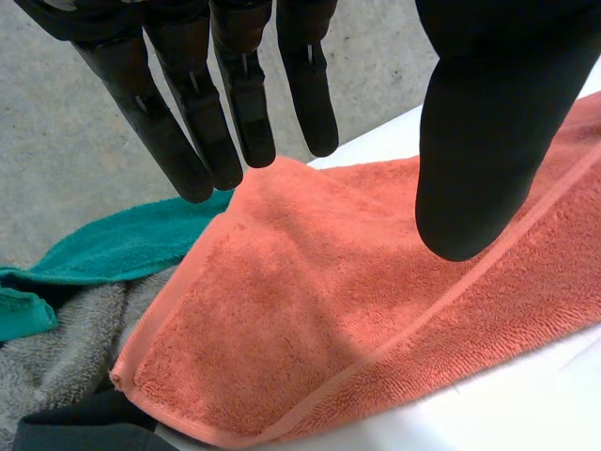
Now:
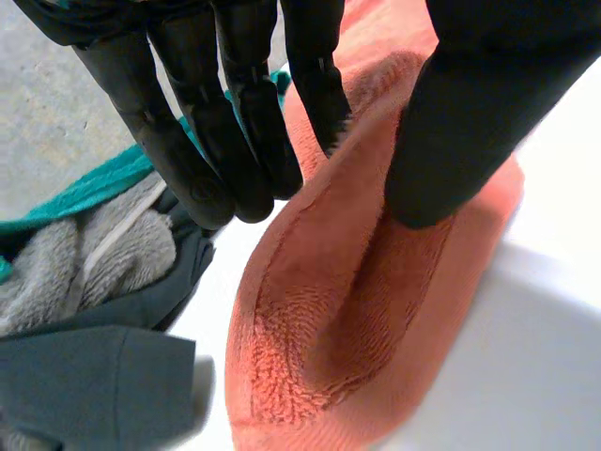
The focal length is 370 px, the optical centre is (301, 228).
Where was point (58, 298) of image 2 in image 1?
[92, 378]
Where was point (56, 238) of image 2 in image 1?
[106, 305]
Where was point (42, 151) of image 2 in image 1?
[98, 153]
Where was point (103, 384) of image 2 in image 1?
out of view
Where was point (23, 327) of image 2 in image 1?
[54, 406]
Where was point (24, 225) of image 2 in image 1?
[78, 282]
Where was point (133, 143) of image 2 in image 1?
hidden
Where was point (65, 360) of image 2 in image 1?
out of view
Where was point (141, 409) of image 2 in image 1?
out of view
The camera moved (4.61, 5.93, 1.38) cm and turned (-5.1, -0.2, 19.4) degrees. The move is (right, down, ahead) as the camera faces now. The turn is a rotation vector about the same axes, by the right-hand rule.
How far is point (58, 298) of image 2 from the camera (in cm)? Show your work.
Match in image 1: (92, 378)
Lens distortion: small
Corrected for the turn = (92, 378) rotated by (5.1, 0.2, -19.4) degrees = (155, 399)
Disparity in y = 399 - 298 = 101 px
Pixels from centre = 399 - 228 = 171 px
Depth = (focal length * move down - pixels from centre * move ahead) / disparity = (370 * 5.93 - 171 * 1.38) / 101 = (2194.1 - 235.98) / 101 = 1958.12 / 101 = 19.4 cm
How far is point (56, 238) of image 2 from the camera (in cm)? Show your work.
Match in image 1: (106, 305)
Lens distortion: small
Corrected for the turn = (106, 305) rotated by (5.1, 0.2, -19.4) degrees = (142, 330)
Disparity in y = 330 - 238 = 92 px
Pixels from centre = 330 - 228 = 102 px
Depth = (focal length * move down - pixels from centre * move ahead) / disparity = (370 * 5.93 - 102 * 1.38) / 92 = (2194.1 - 140.76) / 92 = 2053.34 / 92 = 22.3 cm
